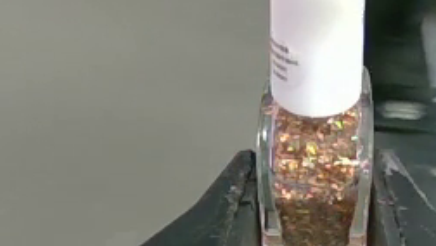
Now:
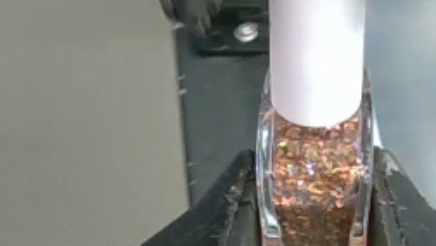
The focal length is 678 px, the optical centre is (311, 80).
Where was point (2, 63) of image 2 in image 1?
[164, 118]
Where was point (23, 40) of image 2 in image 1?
[184, 98]
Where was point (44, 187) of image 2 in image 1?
hidden
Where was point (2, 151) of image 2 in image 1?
[157, 204]
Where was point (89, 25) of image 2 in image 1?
[244, 88]
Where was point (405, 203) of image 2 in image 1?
on the gripper
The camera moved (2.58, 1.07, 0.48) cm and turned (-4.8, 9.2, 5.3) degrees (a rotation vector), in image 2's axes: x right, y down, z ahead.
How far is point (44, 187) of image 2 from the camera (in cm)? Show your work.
Match in image 1: hidden, so can't triangulate
Estimated depth: about 37.3 cm
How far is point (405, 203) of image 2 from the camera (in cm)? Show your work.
Match in image 1: it moves with the camera, so can't triangulate
Estimated depth: about 11.1 cm
